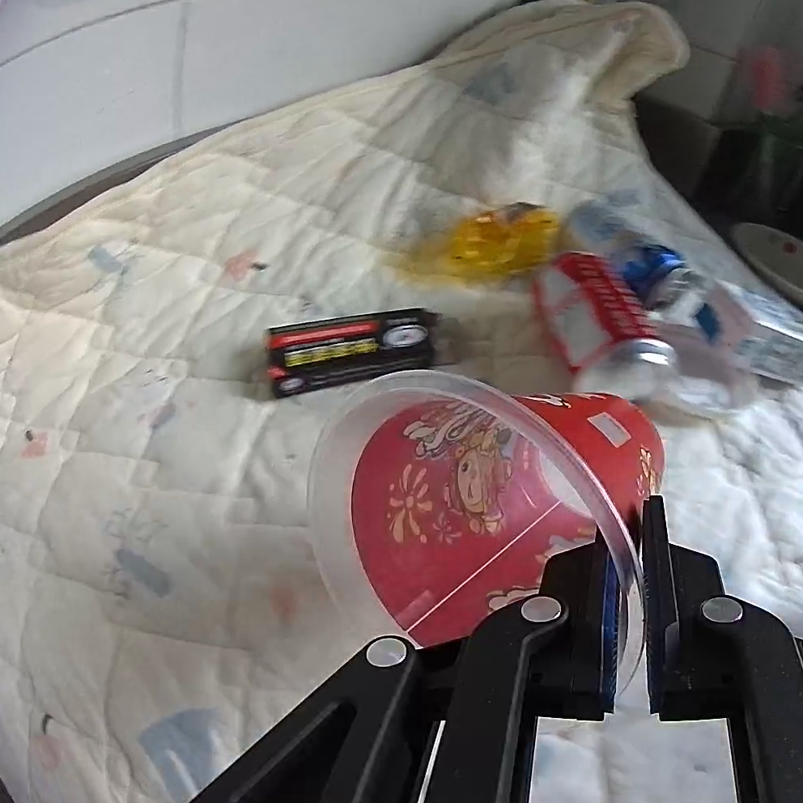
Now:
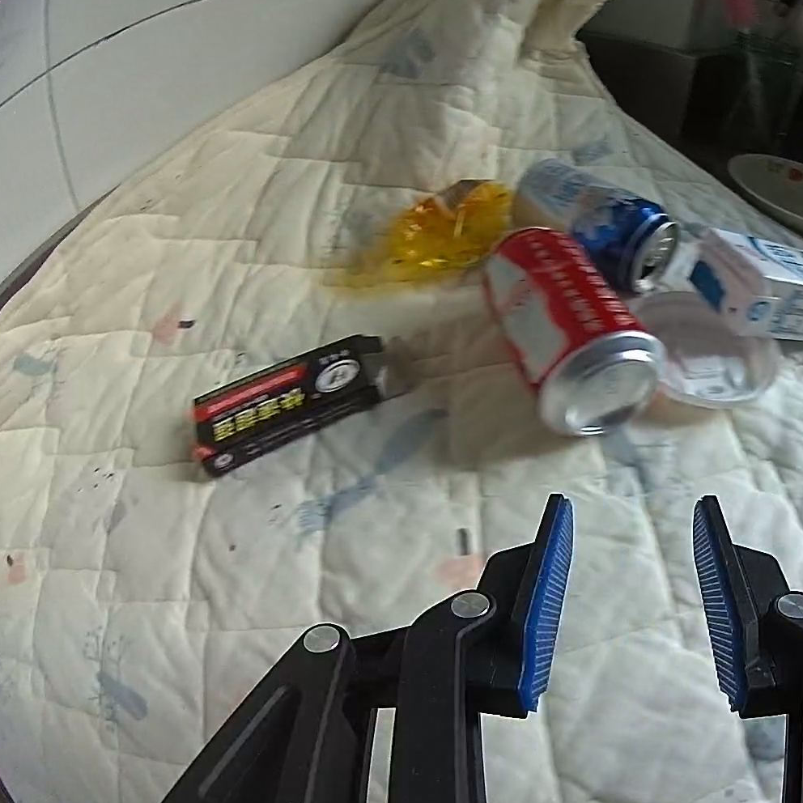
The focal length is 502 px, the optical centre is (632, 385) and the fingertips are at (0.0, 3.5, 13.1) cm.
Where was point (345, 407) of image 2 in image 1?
[407, 362]
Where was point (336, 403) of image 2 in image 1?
[400, 357]
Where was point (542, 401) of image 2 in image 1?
[577, 383]
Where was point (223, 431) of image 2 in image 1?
[297, 360]
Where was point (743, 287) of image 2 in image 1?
[737, 327]
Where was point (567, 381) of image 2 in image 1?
[599, 369]
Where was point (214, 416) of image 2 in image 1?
[287, 346]
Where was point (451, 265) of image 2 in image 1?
[499, 271]
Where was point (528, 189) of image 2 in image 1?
[577, 221]
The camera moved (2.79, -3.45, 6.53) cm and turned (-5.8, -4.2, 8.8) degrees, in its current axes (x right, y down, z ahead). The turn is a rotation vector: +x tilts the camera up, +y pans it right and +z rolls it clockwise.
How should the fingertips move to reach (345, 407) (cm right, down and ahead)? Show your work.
Same point in image 1: (407, 362)
Lens distortion: too large to triangulate
Estimated depth ≈ 22.4 cm
Right of the camera ≈ -14.5 cm
Down from the camera ≈ 1.1 cm
Offset = (right, down, depth) - fingertips = (-14.5, 1.1, 22.4) - (0.0, 3.5, 13.1) = (-14.5, -2.4, 9.3) cm
Would closing now pinch that exact spot? no
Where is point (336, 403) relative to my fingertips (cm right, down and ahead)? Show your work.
Same point in image 1: (400, 357)
Lens distortion: too large to triangulate
Estimated depth ≈ 21.8 cm
Right of the camera ≈ -14.8 cm
Down from the camera ≈ 0.9 cm
Offset = (right, down, depth) - fingertips = (-14.8, 0.9, 21.8) - (0.0, 3.5, 13.1) = (-14.8, -2.6, 8.7) cm
Would closing now pinch that exact spot? no
